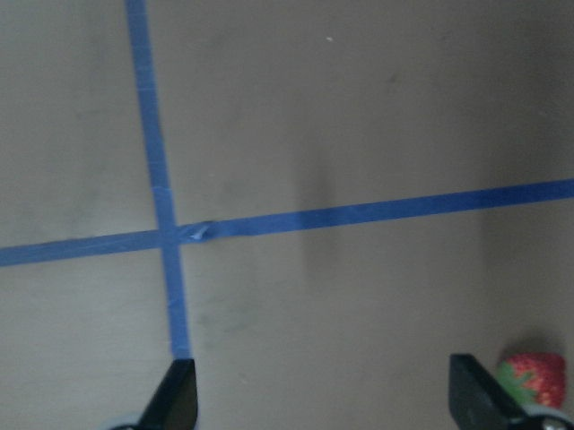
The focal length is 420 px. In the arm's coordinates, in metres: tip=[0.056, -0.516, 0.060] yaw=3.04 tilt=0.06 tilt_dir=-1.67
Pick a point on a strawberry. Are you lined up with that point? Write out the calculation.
Strawberry: at (533, 376)
Going straight down, the gripper lands at: (312, 318)
Offset right in the image: about 0.107 m
Offset up in the image: about -0.025 m
Image right, in the arm's axes = (cos(yaw), sin(yaw)) = (cos(3.04), sin(3.04)) = (-0.995, 0.101)
Image up, in the arm's axes = (-sin(yaw), cos(yaw)) = (-0.101, -0.995)
Move = offset right * image right + offset up * image up = 0.107 * (-0.995, 0.101) + (-0.025) * (-0.101, -0.995) = (-0.104, 0.036) m
New position = tip + move = (0.056, -0.516) + (-0.104, 0.036) = (-0.048, -0.480) m
Length of the move = sqrt((-0.104)^2 + 0.036^2) = 0.110 m
Lined up (within 0.02 m)? 0.110 >= 0.02, so no
